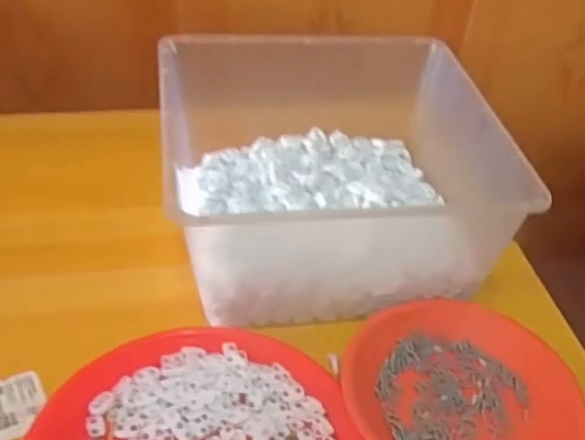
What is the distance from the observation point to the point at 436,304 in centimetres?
55.8

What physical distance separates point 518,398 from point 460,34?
66.8 centimetres

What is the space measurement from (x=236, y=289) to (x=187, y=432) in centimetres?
12.3

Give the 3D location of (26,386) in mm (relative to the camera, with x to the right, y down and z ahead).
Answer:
(-211, 135, 496)

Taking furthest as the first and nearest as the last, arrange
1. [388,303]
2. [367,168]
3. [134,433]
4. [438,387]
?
[367,168] > [388,303] > [438,387] > [134,433]

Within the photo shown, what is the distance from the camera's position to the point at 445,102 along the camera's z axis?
66.1cm

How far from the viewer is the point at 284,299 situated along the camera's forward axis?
0.545 metres

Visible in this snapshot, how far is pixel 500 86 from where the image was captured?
1.089 meters

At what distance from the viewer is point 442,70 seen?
2.231ft

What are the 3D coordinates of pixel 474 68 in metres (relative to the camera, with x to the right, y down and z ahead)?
(0.301, -0.239, 1.075)

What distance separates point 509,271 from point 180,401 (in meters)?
0.360

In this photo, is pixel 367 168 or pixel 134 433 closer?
pixel 134 433

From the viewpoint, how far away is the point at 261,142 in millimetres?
718

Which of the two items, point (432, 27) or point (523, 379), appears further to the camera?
point (432, 27)

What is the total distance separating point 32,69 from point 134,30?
0.155m

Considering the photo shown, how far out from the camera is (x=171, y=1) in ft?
3.012

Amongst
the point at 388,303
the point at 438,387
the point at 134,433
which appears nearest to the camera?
the point at 134,433

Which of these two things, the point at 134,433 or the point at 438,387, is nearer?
the point at 134,433

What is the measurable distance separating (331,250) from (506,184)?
0.540 feet

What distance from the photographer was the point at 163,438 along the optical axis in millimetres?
459

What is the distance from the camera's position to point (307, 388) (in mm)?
501

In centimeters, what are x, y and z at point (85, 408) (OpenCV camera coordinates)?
(-15.8, 14.6, 47.4)

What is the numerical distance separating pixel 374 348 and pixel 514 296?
18.3cm
